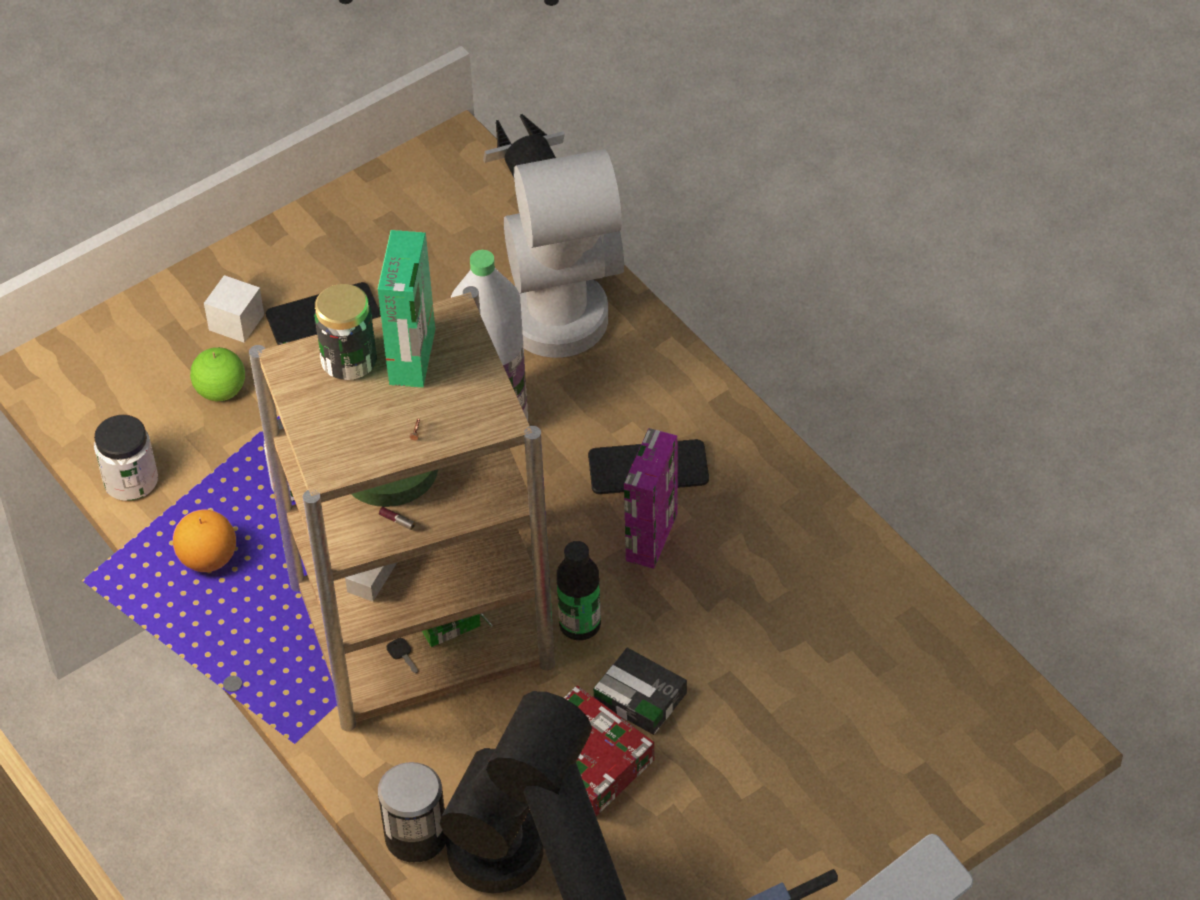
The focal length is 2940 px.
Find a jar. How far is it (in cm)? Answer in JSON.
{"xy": [345, 332], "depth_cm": 323.4}
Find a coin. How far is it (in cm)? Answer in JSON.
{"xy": [232, 683], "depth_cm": 359.0}
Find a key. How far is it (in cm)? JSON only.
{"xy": [401, 652], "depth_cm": 359.3}
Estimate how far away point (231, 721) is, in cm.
442.8
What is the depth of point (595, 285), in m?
3.941
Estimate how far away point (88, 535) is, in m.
4.299
